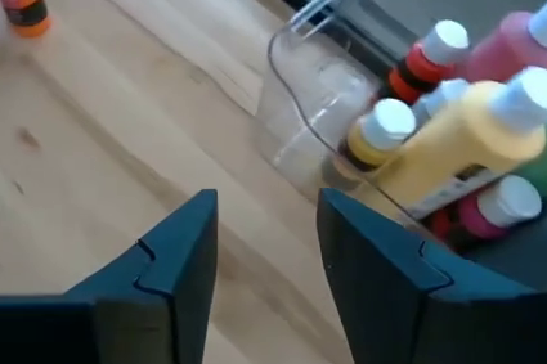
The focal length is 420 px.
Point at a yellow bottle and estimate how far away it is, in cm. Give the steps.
Location: (484, 135)
Edges: (452, 103), (494, 178)
Span in the image = √((494 - 452)² + (178 - 103)²) = 86 px
Physical span ≈ 4.8 cm
Distance from the camera = focal length × physical span / span in the image = 420 × 4.8 / 86 = 23.4 cm
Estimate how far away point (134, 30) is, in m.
0.384
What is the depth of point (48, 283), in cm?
27.3
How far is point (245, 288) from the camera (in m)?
0.293
